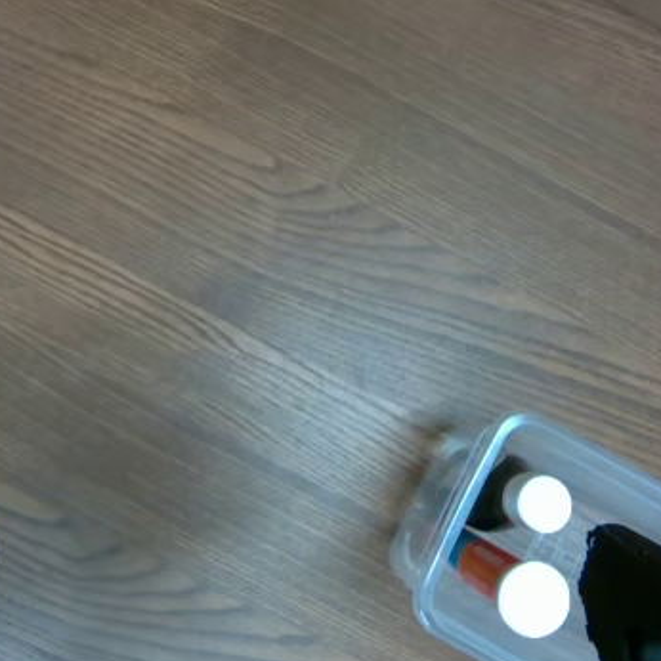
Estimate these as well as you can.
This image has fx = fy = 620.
[request] Operator question: how far should I jog the arm left/right and up/down to center on the white cap seen at <535, 593>?
[reply] right 120mm, then down 170mm
[request] How deep is the white cap seen at <535, 593> relative to the fingertips, in the gripper's pointing direction?
[reply] 137mm
[request] What direction, left or right, puts the gripper in line with the container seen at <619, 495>?
[reply] right
